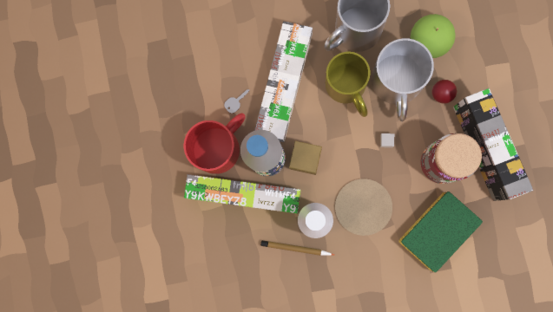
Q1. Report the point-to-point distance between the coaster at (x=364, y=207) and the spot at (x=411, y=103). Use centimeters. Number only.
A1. 19.5

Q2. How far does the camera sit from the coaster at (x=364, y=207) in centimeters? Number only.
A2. 104.1

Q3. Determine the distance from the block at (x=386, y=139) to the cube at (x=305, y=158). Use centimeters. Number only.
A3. 14.1

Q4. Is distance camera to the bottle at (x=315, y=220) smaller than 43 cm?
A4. no

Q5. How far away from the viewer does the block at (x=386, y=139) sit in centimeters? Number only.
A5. 103.3

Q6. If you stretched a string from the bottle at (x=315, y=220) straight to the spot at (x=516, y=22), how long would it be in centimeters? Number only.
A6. 49.4

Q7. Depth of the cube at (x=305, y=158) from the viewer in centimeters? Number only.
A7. 101.3

